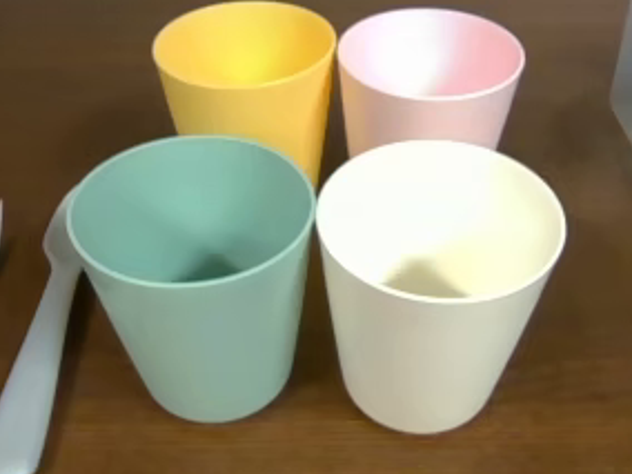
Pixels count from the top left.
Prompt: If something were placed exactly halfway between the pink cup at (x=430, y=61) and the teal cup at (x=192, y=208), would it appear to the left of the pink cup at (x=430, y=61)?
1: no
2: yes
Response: 2

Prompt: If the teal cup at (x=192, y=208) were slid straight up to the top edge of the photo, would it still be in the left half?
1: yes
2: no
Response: 1

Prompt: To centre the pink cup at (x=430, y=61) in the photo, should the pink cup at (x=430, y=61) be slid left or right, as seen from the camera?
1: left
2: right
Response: 1

